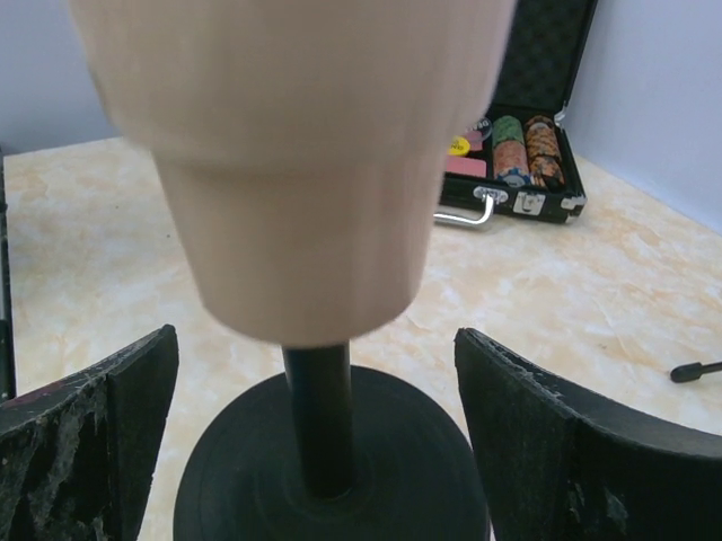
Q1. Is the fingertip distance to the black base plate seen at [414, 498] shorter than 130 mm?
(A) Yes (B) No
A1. (A) Yes

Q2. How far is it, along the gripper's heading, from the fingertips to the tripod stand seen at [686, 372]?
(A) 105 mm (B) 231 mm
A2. (A) 105 mm

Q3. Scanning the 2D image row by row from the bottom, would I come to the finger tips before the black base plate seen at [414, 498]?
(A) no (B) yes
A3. (A) no

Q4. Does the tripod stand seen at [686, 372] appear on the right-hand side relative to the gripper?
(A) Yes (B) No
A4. (A) Yes

